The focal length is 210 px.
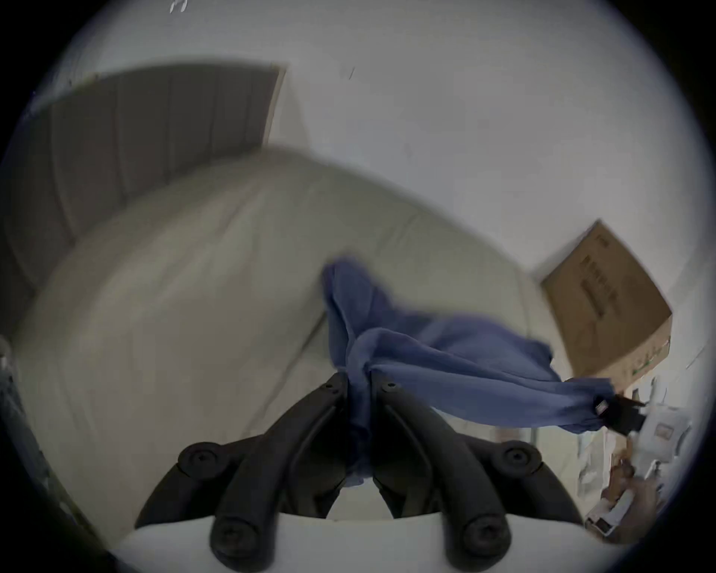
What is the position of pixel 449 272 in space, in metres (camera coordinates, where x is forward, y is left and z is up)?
(0.487, -0.222, 0.036)

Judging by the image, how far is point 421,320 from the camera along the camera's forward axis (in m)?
0.342

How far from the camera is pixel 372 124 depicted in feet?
2.130

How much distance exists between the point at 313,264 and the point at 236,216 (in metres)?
0.189

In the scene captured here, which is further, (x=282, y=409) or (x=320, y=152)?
(x=320, y=152)

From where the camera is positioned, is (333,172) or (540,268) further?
(540,268)

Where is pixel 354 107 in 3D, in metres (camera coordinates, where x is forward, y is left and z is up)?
(0.612, 0.013, 0.681)

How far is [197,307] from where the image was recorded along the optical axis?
0.221 m

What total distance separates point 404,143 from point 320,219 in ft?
1.729

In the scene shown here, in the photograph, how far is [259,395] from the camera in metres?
0.193

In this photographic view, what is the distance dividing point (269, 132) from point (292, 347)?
89.6 centimetres

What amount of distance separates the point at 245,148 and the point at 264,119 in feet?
0.488

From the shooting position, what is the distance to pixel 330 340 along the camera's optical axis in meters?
0.267

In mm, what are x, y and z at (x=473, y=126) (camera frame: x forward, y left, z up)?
(544, -417, 582)

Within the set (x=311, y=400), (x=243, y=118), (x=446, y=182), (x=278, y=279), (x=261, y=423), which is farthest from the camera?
(x=446, y=182)

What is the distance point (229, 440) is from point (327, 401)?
0.172m

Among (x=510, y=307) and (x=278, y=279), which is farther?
(x=510, y=307)

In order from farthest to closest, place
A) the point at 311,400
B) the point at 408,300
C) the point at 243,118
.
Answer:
the point at 243,118
the point at 408,300
the point at 311,400

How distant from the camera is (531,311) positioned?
1.880 feet

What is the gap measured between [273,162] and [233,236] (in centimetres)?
40.0

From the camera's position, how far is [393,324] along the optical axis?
12.40 inches

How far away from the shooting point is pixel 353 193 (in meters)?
0.583

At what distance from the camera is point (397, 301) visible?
1.170 ft
